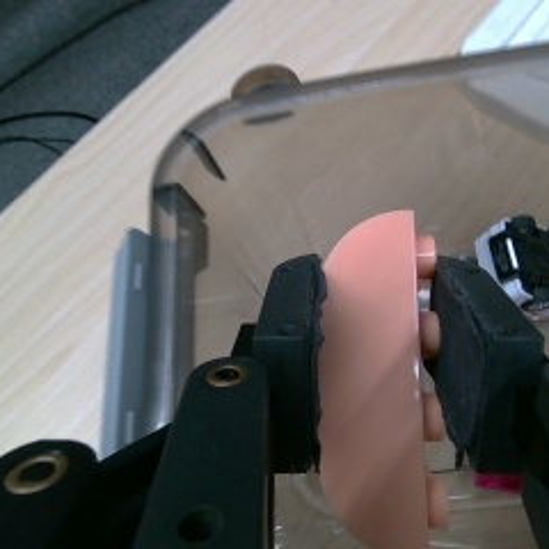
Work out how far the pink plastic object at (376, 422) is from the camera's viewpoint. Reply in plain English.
The photo places the pink plastic object at (376, 422) at a depth of 0.117 m.

